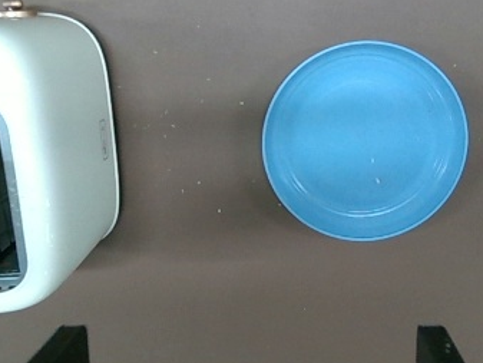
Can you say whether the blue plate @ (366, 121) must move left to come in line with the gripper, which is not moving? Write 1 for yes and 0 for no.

1

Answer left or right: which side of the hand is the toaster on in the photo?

left

